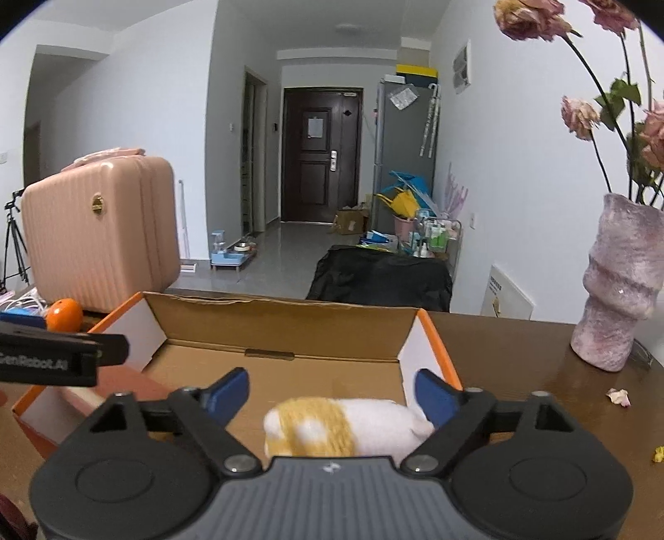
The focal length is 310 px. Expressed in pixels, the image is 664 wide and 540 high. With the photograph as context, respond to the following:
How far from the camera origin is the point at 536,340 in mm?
391

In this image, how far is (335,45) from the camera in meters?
3.10

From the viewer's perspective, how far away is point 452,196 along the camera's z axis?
196.2 centimetres

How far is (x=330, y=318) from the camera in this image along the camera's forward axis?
321 mm

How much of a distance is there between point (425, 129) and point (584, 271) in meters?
2.29

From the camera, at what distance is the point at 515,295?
39.91 inches

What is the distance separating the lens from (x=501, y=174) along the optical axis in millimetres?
1152

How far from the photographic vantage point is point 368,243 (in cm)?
268.9

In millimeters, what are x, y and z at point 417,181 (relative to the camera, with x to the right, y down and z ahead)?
(661, -922, 2225)

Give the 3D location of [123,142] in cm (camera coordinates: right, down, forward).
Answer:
(-203.0, -152.8, 220.1)

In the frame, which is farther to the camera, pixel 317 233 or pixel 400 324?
pixel 317 233

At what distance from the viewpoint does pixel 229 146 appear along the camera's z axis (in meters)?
2.68

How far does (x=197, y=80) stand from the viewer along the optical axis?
1.95 m

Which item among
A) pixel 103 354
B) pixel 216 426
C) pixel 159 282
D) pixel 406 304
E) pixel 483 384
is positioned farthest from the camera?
pixel 406 304

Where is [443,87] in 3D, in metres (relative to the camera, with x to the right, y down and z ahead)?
(0.938, -1.797, 2.037)

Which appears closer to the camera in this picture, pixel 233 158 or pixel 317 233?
pixel 233 158

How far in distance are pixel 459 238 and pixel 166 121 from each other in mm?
2581

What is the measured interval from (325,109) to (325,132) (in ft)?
1.18

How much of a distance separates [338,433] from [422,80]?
3064 mm

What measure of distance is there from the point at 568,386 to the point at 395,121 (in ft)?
8.92

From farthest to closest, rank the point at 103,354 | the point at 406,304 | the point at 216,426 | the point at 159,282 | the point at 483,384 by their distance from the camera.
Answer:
the point at 406,304, the point at 159,282, the point at 483,384, the point at 103,354, the point at 216,426

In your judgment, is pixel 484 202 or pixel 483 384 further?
pixel 484 202

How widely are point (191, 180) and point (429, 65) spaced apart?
2.75 m
